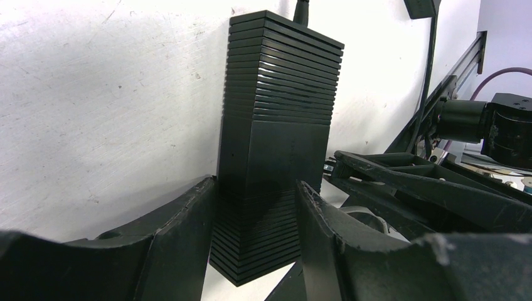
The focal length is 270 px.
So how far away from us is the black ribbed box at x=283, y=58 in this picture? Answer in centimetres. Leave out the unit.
13.5
